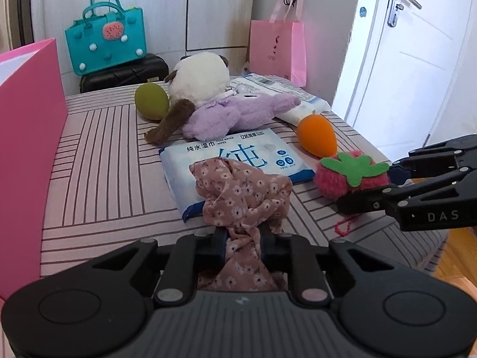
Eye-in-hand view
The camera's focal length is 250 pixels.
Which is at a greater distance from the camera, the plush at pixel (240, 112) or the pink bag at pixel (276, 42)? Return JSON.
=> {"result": "pink bag"}
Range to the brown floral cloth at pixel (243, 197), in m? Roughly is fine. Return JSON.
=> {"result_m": 0.14}
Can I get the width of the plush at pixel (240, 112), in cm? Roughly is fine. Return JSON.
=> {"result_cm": 4}
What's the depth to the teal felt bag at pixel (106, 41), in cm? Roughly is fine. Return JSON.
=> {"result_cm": 71}
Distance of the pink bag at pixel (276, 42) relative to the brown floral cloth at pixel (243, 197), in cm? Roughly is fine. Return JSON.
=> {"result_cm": 93}
